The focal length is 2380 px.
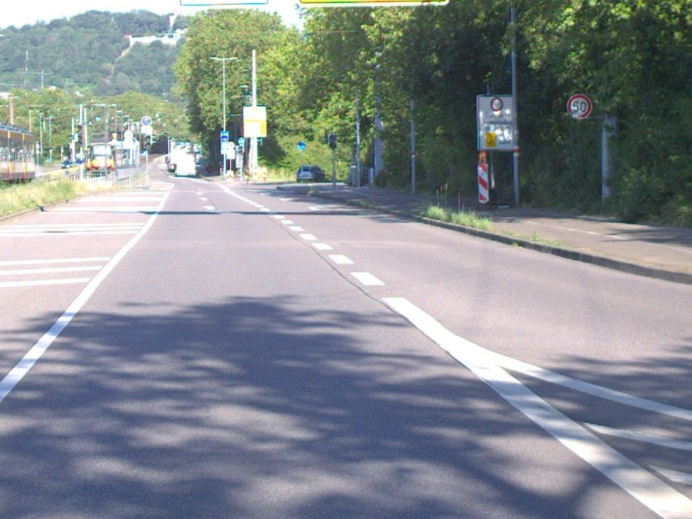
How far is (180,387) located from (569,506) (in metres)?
5.79

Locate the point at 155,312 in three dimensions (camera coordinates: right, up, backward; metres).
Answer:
(-1.89, -0.53, -23.66)

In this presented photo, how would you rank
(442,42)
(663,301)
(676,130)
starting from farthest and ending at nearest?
1. (442,42)
2. (676,130)
3. (663,301)

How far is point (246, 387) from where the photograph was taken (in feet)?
52.9

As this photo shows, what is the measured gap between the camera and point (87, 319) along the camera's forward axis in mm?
22548

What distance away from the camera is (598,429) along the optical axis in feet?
45.8

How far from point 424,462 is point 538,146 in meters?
56.7

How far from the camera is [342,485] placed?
11246 mm

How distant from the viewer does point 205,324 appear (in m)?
22.0

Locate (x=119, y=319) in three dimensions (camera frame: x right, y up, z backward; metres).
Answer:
(-2.16, -0.58, -22.67)

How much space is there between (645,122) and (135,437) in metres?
46.4

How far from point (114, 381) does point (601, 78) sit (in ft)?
163

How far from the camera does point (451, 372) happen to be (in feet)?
57.4

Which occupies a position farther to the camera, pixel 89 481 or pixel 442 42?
pixel 442 42

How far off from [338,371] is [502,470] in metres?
5.49

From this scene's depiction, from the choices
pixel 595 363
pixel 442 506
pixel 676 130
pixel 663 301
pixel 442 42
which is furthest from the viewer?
pixel 442 42

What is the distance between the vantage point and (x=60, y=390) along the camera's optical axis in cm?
1587

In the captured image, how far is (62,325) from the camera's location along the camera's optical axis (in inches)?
855

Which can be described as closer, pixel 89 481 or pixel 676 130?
pixel 89 481

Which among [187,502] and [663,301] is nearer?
[187,502]

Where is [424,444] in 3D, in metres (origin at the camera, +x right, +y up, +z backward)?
(0.42, -1.00, -12.98)

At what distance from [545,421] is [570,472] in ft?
8.16

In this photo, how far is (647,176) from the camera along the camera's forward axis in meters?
53.5
